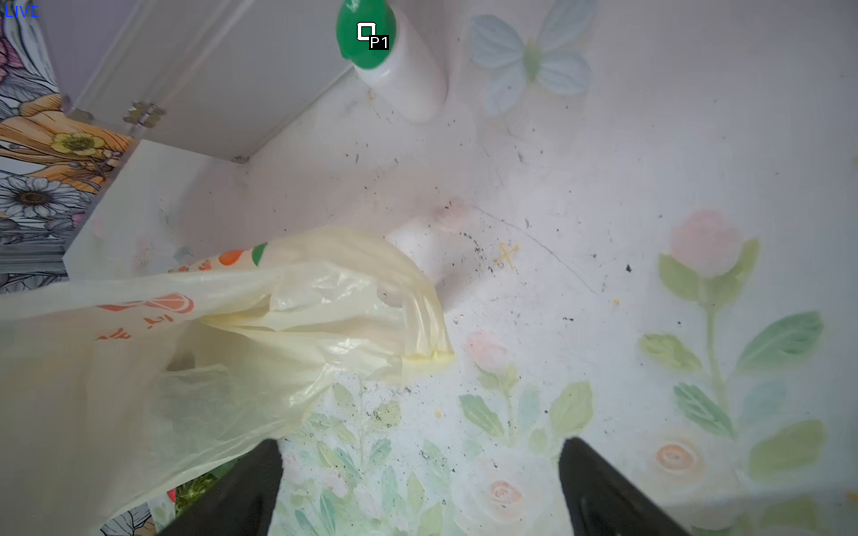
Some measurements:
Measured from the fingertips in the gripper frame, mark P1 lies 3.3 centimetres left, 13.7 centimetres up and 18.5 centimetres forward.
